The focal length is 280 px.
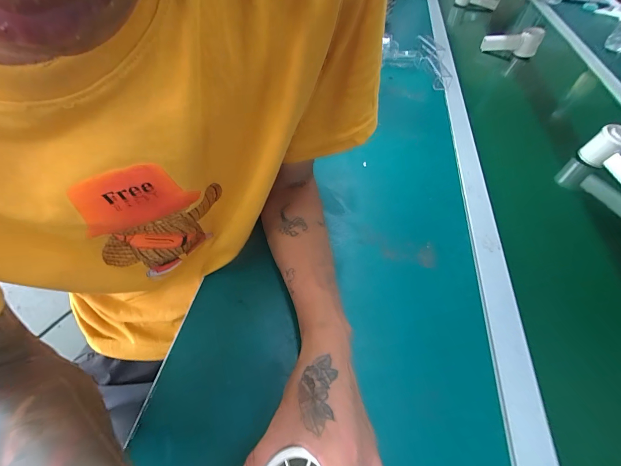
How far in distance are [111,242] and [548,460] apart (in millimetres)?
439

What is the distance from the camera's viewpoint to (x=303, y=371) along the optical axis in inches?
9.59

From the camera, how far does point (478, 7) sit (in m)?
1.19

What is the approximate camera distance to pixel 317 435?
20.8 centimetres

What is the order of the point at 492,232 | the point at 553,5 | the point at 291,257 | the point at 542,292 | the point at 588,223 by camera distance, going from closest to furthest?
the point at 291,257, the point at 492,232, the point at 588,223, the point at 542,292, the point at 553,5

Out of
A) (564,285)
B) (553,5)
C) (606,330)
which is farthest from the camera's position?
(553,5)

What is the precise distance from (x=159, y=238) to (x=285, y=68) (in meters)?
0.19

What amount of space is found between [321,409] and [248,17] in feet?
0.91

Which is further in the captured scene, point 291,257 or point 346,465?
point 291,257

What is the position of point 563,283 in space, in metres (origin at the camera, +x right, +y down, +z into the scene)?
(0.570, 0.112, 0.630)

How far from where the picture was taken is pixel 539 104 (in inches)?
34.59

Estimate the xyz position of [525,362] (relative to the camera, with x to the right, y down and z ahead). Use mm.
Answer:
(236, 142, 308)

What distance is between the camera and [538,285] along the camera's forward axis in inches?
27.51

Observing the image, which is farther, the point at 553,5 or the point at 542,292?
the point at 553,5

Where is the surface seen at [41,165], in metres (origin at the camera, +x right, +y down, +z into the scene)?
(-0.165, -0.041, 0.172)

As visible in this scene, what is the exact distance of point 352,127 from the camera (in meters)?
0.28

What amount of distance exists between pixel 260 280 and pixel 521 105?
1033 millimetres

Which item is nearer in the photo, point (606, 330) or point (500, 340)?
point (500, 340)

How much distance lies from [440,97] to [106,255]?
0.74 metres

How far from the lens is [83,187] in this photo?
189 millimetres

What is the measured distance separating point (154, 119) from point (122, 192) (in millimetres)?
62

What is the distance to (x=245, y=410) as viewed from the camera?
0.26m

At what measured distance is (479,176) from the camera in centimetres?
49.6
